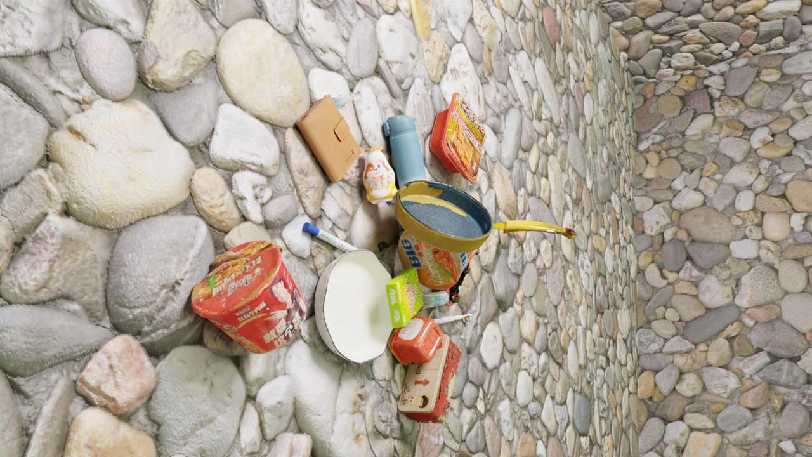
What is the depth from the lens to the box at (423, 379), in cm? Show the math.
Opposite edges: (444, 334), (424, 422)
Physical span parallel to the image plane ≈ 18.5 cm
Apparent span = √((444 - 424)² + (422 - 334)²) = 90 px
Focal length ≈ 580 px
Depth = focal length · physical span / apparent span = 580 · 18.5 / 90 = 119.2 cm
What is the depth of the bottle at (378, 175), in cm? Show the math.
Opposite edges: (373, 147), (383, 202)
Physical span parallel to the image plane ≈ 11.0 cm
Apparent span = √((383 - 373)² + (202 - 147)²) = 56 px
Depth = focal length · physical span / apparent span = 580 · 11.0 / 56 = 113.9 cm
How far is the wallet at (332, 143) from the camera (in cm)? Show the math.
Opposite edges: (310, 107), (347, 170)
Physical span parallel to the image plane ≈ 13.5 cm
Apparent span = √((347 - 310)² + (170 - 107)²) = 73 px
Depth = focal length · physical span / apparent span = 580 · 13.5 / 73 = 107.3 cm
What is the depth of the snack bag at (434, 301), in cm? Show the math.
Opposite edges: (422, 300), (449, 297)
Physical span parallel to the image plane ≈ 5.9 cm
Apparent span = √((449 - 422)² + (300 - 297)²) = 27 px
Depth = focal length · physical span / apparent span = 580 · 5.9 / 27 = 126.7 cm
